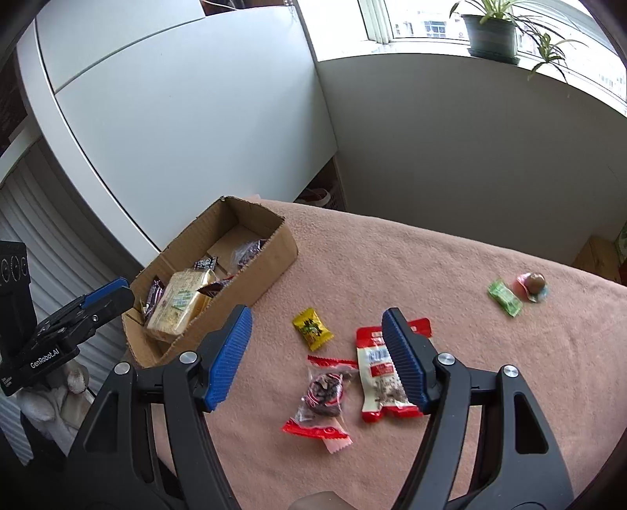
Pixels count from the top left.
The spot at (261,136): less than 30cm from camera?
no
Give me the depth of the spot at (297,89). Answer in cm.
approx. 52.5cm
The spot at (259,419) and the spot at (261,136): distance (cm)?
approx. 51.0cm
